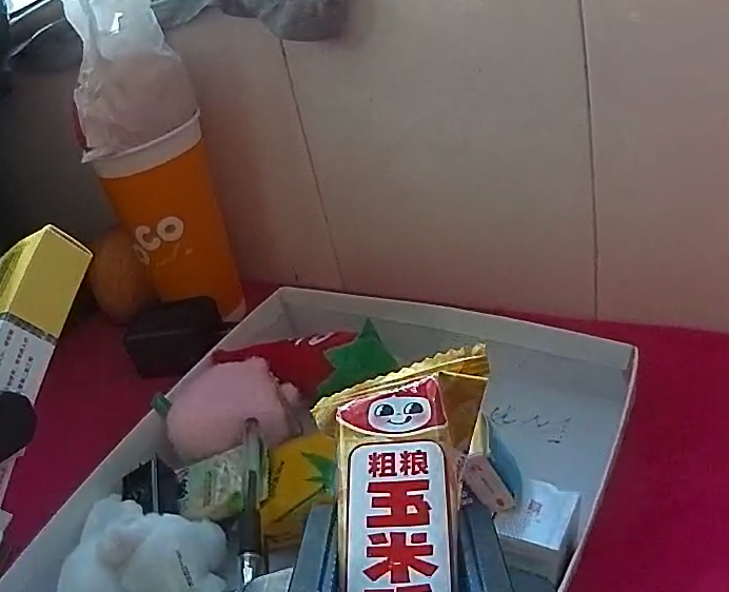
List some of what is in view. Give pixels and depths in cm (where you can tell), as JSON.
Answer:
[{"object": "white plush", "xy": [130, 567], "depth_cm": 26.5}, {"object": "pink plush", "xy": [235, 409], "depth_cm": 36.3}, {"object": "white tray", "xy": [614, 398]}, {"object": "orange cup", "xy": [172, 230], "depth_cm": 44.3}]

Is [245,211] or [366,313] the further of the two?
[245,211]

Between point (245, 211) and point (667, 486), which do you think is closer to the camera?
point (667, 486)

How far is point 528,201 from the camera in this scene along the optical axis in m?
0.406

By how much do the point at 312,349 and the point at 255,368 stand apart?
3.7 cm

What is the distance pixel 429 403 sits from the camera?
12.0cm

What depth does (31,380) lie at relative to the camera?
194mm

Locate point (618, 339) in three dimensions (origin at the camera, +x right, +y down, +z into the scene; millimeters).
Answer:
(168, 27, 407)

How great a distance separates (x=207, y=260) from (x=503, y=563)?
405mm

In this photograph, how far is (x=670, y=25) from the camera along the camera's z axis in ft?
1.002

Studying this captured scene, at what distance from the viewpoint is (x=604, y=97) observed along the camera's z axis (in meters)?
0.346

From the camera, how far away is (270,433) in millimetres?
361

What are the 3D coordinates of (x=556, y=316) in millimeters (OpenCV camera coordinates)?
(134, 13, 442)

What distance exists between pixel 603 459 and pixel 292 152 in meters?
0.298

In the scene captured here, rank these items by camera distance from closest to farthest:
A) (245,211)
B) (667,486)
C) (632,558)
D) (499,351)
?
(632,558) < (667,486) < (499,351) < (245,211)

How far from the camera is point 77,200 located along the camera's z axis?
0.591m

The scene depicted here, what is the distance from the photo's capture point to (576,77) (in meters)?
0.347

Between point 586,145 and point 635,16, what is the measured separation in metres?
0.087
